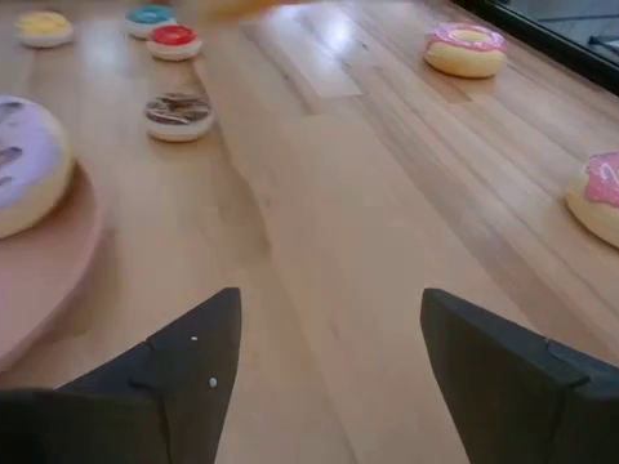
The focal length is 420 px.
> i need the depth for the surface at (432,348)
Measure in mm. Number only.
101
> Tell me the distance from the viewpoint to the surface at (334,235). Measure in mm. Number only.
246
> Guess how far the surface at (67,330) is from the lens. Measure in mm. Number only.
187
